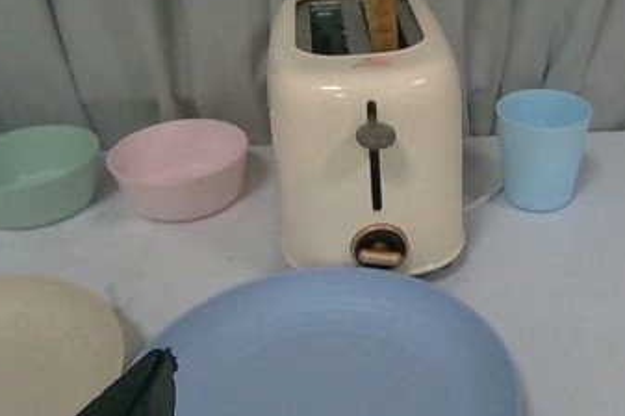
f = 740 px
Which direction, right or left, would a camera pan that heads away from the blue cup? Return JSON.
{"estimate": "left"}
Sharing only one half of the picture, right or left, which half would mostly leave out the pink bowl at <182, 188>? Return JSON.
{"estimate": "right"}
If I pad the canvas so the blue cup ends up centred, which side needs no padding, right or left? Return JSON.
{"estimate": "left"}
